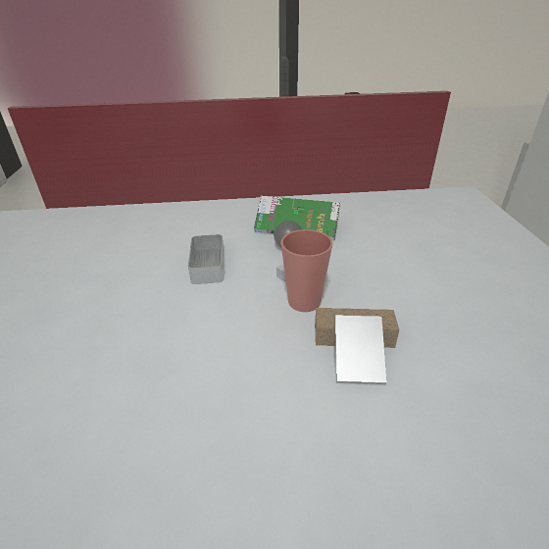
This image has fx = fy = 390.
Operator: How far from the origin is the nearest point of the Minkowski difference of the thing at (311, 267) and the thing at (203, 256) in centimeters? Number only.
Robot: 11.4
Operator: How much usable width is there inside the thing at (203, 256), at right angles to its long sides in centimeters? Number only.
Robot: 5.2
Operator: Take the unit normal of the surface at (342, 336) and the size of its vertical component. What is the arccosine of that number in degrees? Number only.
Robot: 28
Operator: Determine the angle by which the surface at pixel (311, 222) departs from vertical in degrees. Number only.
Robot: 53
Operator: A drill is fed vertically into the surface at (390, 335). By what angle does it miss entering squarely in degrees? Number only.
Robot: 90
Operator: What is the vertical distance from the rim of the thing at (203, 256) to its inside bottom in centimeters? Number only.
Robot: 3.0
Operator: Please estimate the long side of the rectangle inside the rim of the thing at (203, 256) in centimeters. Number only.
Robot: 10.1
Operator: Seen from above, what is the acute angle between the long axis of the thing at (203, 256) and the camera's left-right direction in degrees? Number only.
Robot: 84
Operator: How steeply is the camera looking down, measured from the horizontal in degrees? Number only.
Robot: 36
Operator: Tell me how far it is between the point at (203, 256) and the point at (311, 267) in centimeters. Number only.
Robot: 25.8
